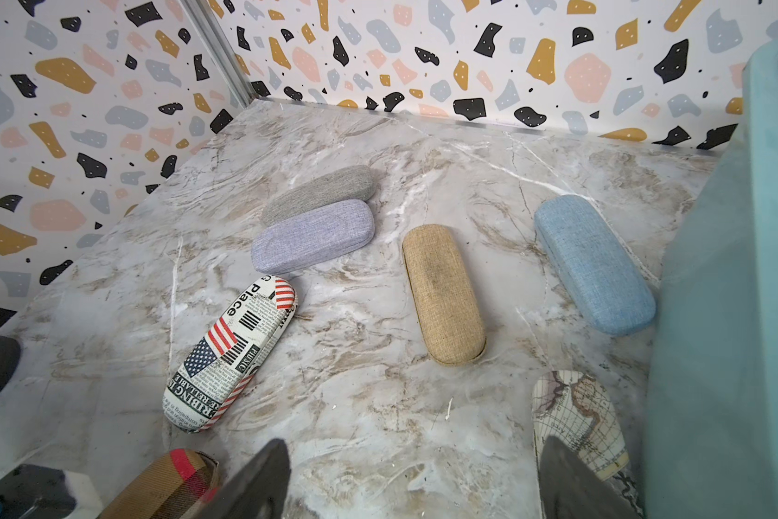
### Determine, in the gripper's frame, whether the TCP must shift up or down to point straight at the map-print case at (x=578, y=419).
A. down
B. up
A

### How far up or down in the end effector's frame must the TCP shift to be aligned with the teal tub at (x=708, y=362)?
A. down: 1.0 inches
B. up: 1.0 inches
A

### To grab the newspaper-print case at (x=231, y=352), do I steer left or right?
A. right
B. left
B

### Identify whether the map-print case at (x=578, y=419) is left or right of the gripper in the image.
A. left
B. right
B

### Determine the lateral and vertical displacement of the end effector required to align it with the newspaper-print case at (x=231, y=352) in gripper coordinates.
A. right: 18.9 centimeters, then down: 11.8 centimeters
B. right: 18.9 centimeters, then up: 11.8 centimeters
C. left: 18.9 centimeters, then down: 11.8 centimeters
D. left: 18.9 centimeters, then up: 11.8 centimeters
C

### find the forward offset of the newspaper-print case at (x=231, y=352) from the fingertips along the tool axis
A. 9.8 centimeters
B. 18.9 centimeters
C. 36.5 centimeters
B

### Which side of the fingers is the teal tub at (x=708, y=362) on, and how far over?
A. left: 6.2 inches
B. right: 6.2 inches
B

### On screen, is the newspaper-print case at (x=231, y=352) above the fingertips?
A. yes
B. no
A

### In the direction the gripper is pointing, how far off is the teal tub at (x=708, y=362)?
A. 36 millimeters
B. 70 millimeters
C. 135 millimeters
B

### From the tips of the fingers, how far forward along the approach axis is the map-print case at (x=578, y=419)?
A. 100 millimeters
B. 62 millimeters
A

